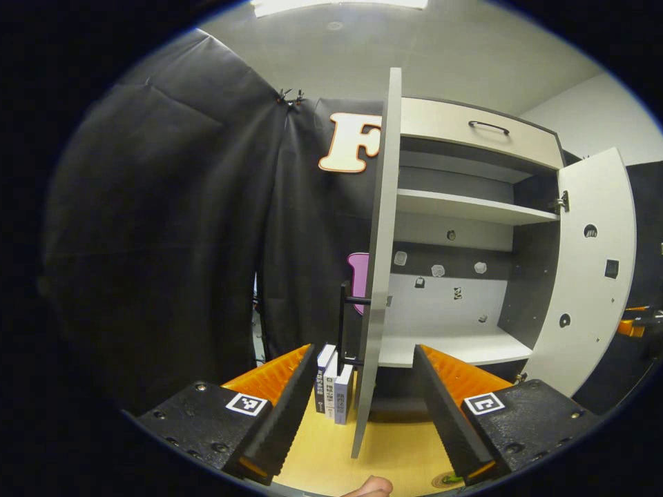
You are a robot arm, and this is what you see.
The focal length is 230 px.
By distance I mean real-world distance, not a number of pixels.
Q: From the spot at (313, 329), how far is the spot at (245, 281)?
A: Approximately 13.2 in.
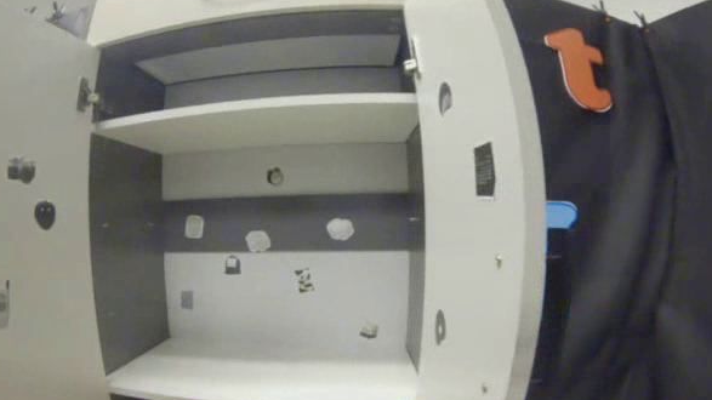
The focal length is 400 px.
Q: From the spot at (576, 155), how far is the spot at (220, 143)?
A: Approximately 32.6 in.
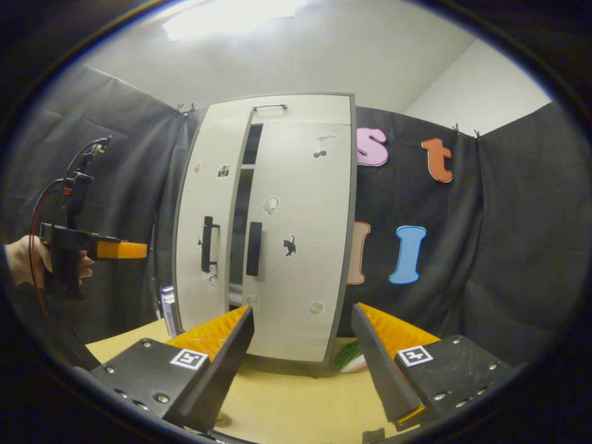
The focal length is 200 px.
Q: From the spot at (386, 165), how far is the spot at (374, 119)?
A: Approximately 12.2 in.
